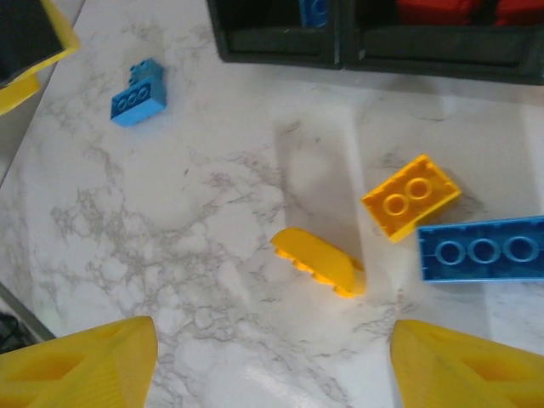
> Does the yellow lego near column 420, row 191 miss out on being the less distant of it and the blue brick near column 142, row 101 from the lens?
(A) no
(B) yes
(A) no
> Measuring sideways from the yellow lego near column 420, row 191, which edge of the frame, right or left, could a ruler reach in the shortest distance?
(A) left
(B) right
(B) right
> Going from the bottom of the image toward the top, which do you get to later: the blue brick near column 142, row 101 or the yellow lego near column 420, row 191?
(A) the blue brick
(B) the yellow lego
(A) the blue brick
> With view-space z negative in front of the camera, would the yellow lego near column 420, row 191 or the blue brick near column 142, row 101 have a z of smaller magnitude? Pick the yellow lego near column 420, row 191 or the blue brick near column 142, row 101.
(A) the yellow lego
(B) the blue brick
(A) the yellow lego
> Suppose a robot must pull the blue brick near column 142, row 101, not push it, so it lines up with the image centre. Which side of the blue brick near column 142, row 101 should the gripper hold, right or left?
(A) right
(B) left
(A) right
> Which way, right or left in the camera view, would the blue lego near column 501, row 250 need to slide to close the horizontal gap with the blue brick near column 142, row 101?
(A) left
(B) right
(A) left
